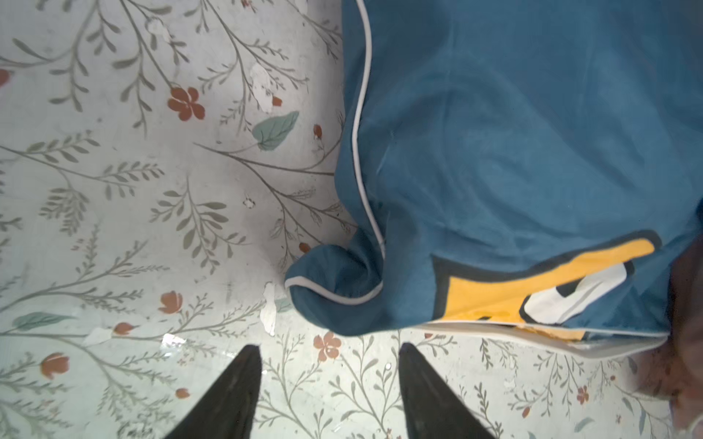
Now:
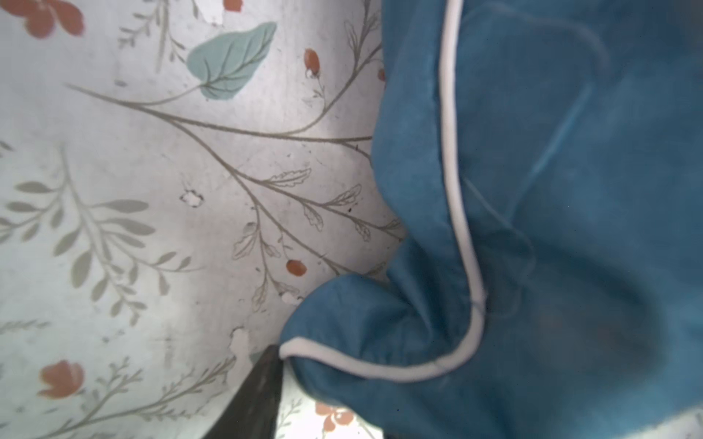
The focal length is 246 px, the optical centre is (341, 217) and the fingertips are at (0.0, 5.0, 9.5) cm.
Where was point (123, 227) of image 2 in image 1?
[212, 217]
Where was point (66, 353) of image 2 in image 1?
[175, 287]
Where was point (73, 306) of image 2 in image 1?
[182, 259]
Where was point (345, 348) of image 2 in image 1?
[326, 286]
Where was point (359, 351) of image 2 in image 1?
[334, 289]
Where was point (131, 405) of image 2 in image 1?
[205, 324]
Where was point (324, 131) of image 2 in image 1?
[323, 168]
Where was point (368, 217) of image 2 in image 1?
[348, 219]
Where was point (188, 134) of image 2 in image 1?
[250, 168]
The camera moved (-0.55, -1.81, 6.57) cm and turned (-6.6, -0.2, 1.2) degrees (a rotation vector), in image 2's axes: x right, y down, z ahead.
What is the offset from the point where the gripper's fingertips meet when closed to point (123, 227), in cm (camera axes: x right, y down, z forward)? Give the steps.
Match in image 1: (212, 217)
Lens distortion: small
Without the rotation = (212, 217) rotated by (6.6, 0.2, -1.2) degrees = (212, 191)
Shift in x = 212 − 123 = 89 px
Pixels from centre = 212 − 341 = -129 px
Depth = (focal length × move right − pixels from centre × move ahead) ÷ shift = (246 × (-0.55) − (-129) × 6.57) ÷ 89 = (-135.3 − (-847.53)) ÷ 89 = 712.23 ÷ 89 = 8.0 cm
Right of the camera = (x − centre x) × depth ÷ focal length = (123 − 341) × 8.0 ÷ 246 = -7.1 cm
Down from the camera = (y − centre y) × depth ÷ focal length = (227 − 217) × 8.0 ÷ 246 = 0.3 cm
Offset = (right, down, depth) − fingertips = (-7.1, 0.3, 8.0) − (0.0, 5.0, 9.5) = (-7.1, -4.7, -1.5) cm
Between the fingers? no
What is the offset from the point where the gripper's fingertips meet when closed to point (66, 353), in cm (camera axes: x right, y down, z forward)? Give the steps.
Match in image 1: (175, 287)
Lens distortion: small
Without the rotation = (175, 287) rotated by (6.6, 0.2, -1.2) degrees = (182, 260)
Shift in x = 182 − 66 = 116 px
Pixels from centre = 182 − 341 = -159 px
Depth = (focal length × move right − pixels from centre × move ahead) ÷ shift = (246 × (-0.55) − (-159) × 6.57) ÷ 116 = (-135.3 − (-1044.63)) ÷ 116 = 909.33 ÷ 116 = 7.8 cm
Right of the camera ≈ -8.8 cm
Down from the camera ≈ 4.1 cm
Offset = (right, down, depth) − fingertips = (-8.8, 4.1, 7.8) − (0.0, 5.0, 9.5) = (-8.8, -0.9, -1.7) cm
Between the fingers? no
